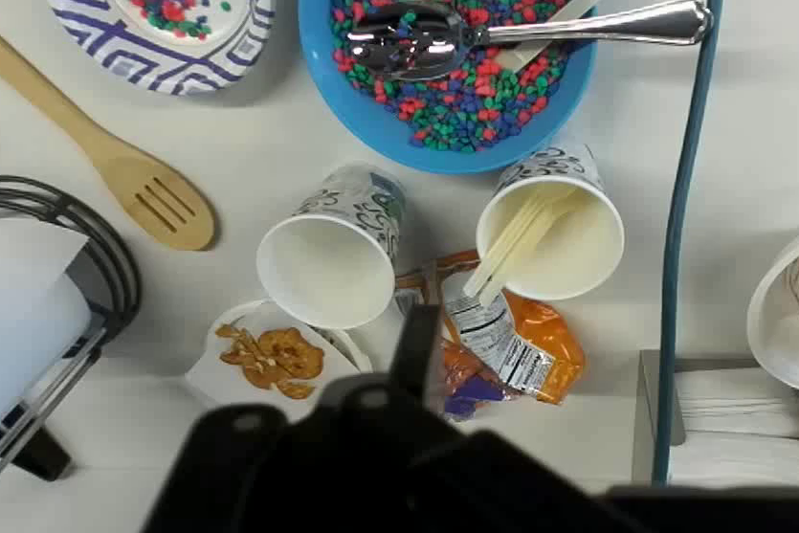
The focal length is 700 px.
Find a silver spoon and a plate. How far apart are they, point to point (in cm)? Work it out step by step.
Silver spoon: at (411, 39), depth ~ 42.0 cm
Plate: at (178, 34), depth ~ 46.9 cm
Difference in the image plane ~ 16.3 cm
Depth difference = 46.9 - 42.0 = 4.9 cm
Total distance = sqrt(difference in the image plane**2 + depth difference**2) = sqrt(16.3**2 + 4.9**2) = 17.0 cm
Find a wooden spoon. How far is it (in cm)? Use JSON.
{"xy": [157, 195], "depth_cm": 55.6}
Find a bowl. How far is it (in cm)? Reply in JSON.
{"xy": [373, 125], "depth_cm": 45.8}
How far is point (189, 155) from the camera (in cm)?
54.2
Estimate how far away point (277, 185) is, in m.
0.55
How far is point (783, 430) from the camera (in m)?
0.54
